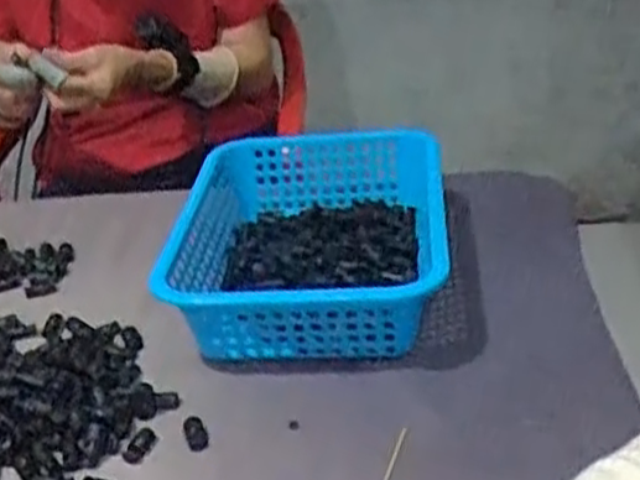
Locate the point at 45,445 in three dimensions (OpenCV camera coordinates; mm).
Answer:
(-189, 142, 608)

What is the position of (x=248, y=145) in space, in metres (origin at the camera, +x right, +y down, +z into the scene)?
(-0.071, -0.093, 0.873)

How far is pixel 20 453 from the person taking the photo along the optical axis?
60.8 cm

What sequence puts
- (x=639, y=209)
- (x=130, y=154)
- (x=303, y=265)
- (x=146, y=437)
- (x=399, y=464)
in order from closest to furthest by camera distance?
(x=399, y=464) → (x=146, y=437) → (x=303, y=265) → (x=130, y=154) → (x=639, y=209)

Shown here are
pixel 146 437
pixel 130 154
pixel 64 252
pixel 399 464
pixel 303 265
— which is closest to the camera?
pixel 399 464

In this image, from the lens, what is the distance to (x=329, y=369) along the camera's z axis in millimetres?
674

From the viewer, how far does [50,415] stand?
62.3cm

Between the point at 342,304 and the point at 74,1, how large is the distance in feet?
2.196

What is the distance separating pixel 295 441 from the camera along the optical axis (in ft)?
1.980

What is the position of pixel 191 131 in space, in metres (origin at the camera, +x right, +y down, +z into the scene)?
(-0.161, -0.135, 1.110)

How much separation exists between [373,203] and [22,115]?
46.3 centimetres

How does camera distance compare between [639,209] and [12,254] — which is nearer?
[12,254]

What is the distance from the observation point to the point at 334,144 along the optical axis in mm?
853

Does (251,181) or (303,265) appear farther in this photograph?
(251,181)

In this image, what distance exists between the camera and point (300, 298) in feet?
2.080

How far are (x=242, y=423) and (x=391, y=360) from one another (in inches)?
4.89

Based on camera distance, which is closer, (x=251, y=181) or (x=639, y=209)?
(x=251, y=181)

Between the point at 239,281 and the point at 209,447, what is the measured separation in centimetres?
18.5

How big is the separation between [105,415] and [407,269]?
0.269 metres

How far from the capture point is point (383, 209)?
0.829m

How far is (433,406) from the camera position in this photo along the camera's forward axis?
2.044 ft

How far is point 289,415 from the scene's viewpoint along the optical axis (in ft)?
2.053

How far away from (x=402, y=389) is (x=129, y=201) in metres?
0.439
